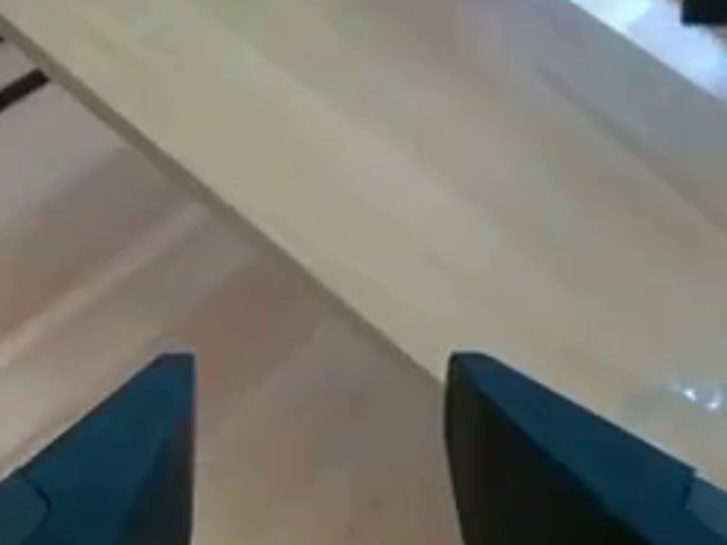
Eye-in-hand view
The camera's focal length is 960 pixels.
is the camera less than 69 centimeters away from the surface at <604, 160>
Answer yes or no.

Yes.

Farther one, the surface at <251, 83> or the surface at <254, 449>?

surface at <254, 449>

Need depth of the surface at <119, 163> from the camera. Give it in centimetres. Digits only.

48.5

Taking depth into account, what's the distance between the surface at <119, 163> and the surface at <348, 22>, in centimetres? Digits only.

16.9

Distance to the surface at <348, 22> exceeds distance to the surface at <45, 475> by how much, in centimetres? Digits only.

30.3

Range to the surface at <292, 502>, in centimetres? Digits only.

41.4

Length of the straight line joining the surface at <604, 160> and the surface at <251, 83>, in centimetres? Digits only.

13.5

